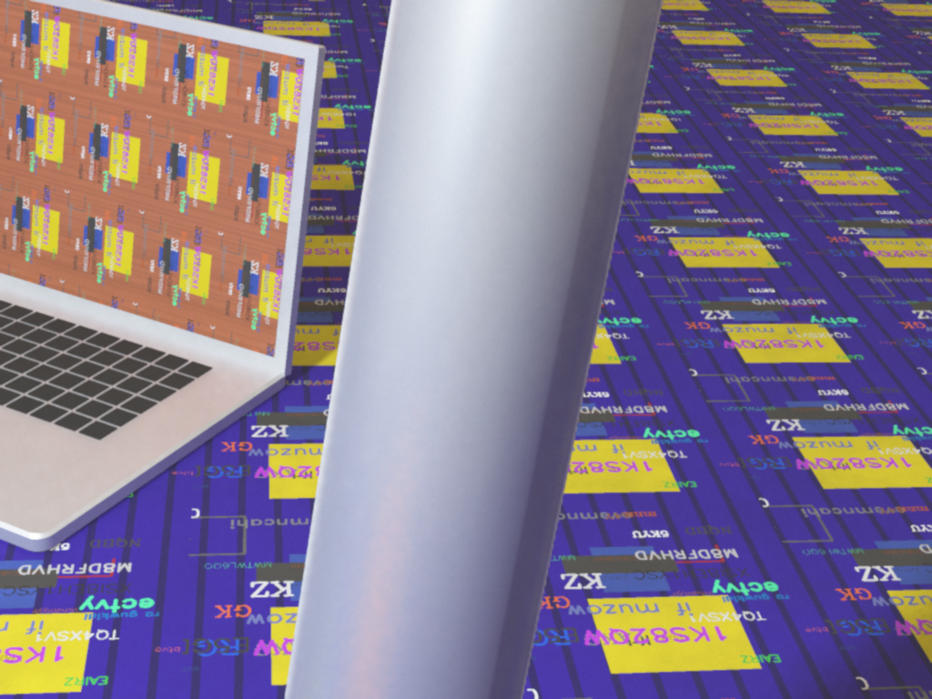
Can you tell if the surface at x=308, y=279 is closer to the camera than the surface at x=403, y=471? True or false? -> False.
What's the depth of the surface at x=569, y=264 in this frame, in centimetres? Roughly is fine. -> 38cm.
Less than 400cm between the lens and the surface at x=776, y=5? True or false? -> True.
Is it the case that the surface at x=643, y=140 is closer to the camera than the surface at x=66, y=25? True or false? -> False.
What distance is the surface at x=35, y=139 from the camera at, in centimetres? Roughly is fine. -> 104cm.
